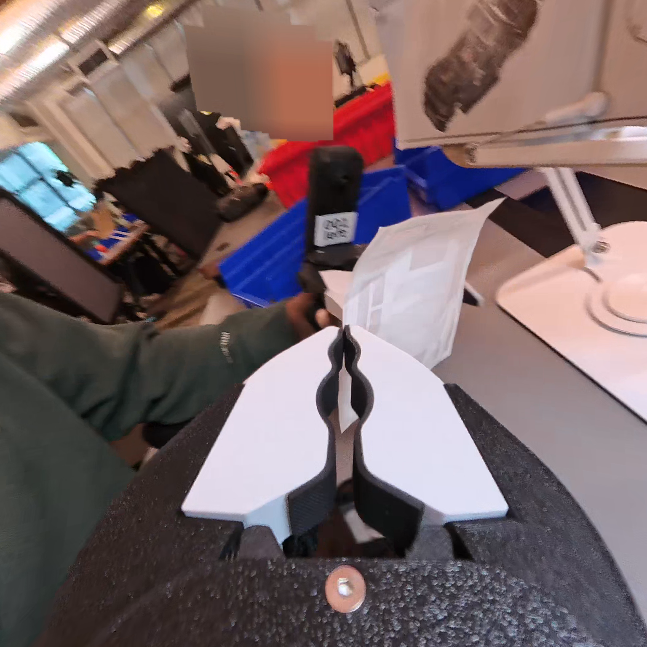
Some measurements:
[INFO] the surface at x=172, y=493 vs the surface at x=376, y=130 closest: The surface at x=172, y=493
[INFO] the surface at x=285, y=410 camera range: 8.6 centimetres
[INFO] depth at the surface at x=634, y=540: 16.6 centimetres
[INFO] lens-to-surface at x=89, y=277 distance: 85.0 centimetres
